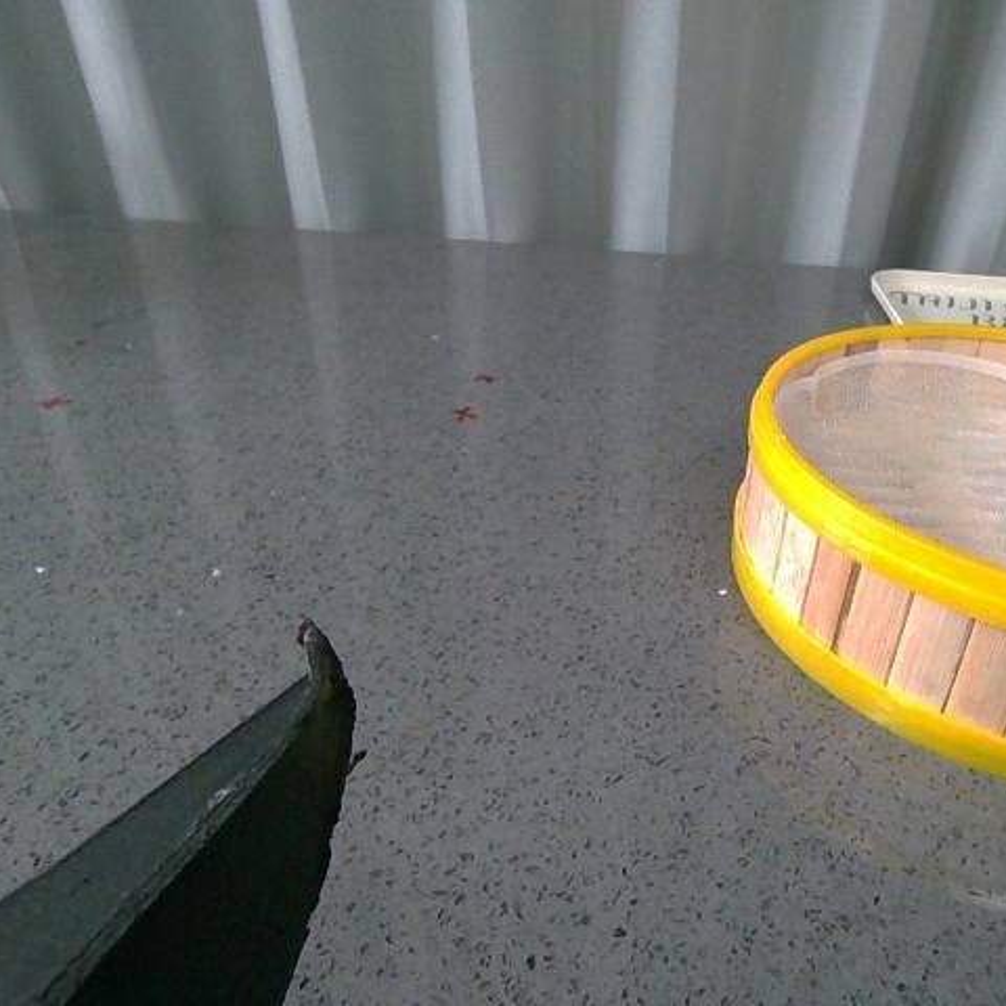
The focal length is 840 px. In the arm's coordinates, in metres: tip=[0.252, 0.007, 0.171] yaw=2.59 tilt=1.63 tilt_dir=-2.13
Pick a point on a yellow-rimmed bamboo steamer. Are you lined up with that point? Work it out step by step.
Yellow-rimmed bamboo steamer: at (971, 504)
Where the gripper would land if lowered vertically: below the picture
Gap right in the picture ≈ 0.133 m
Gap up in the picture ≈ 0.213 m
Picture right, in the arm's axes = (cos(yaw), sin(yaw)) = (cos(2.59), sin(2.59)) = (-0.852, 0.524)
Picture up, in the arm's axes = (-sin(yaw), cos(yaw)) = (-0.524, -0.852)
Move = gap right * picture right + gap up * picture up = 0.133 * (-0.852, 0.524) + 0.213 * (-0.524, -0.852) = (-0.225, -0.112) m
Target = tip + move = (0.252, 0.007) + (-0.225, -0.112) = (0.027, -0.105) m
Length of the move = sqrt((-0.225)^2 + (-0.112)^2) = 0.251 m
Lined up (within 0.02 m)? 0.251 >= 0.02, so no
